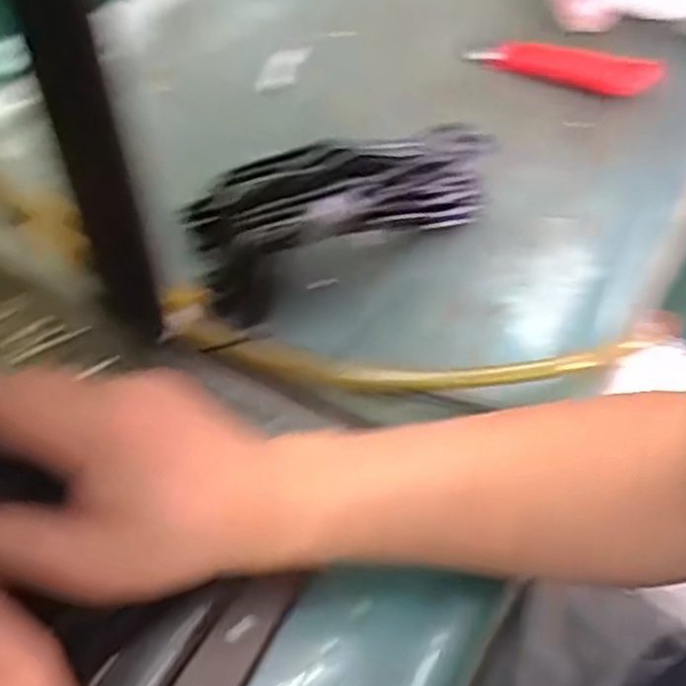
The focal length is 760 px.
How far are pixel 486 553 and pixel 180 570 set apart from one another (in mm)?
142

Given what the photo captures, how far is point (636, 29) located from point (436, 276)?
0.344m

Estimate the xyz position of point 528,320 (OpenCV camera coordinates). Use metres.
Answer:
(0.125, -0.015, 0.511)

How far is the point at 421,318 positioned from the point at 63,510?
0.276 m

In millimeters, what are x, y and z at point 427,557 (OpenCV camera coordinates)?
(40, 101, 360)

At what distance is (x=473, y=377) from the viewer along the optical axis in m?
0.460

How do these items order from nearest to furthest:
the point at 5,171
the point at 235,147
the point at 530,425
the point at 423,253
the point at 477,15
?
the point at 530,425
the point at 5,171
the point at 423,253
the point at 235,147
the point at 477,15

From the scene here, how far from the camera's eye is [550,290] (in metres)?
0.530

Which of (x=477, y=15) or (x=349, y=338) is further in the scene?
(x=477, y=15)

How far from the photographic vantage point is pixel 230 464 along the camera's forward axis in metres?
0.337

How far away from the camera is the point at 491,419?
1.229 feet

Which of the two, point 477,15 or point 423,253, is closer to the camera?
point 423,253

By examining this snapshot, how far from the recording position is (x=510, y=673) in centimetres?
46.0

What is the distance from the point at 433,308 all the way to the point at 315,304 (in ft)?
0.264

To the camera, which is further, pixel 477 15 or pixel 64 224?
pixel 477 15

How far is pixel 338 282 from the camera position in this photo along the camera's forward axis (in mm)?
522

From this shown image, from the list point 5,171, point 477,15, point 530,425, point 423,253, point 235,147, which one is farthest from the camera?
point 477,15

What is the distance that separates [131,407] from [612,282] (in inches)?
14.80

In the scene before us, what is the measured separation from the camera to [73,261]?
503 mm

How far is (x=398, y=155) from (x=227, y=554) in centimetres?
31.1

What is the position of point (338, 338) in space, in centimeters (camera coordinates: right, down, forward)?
(-0.3, -0.3, 50.9)

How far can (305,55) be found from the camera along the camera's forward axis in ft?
2.139

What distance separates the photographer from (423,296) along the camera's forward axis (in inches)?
20.46
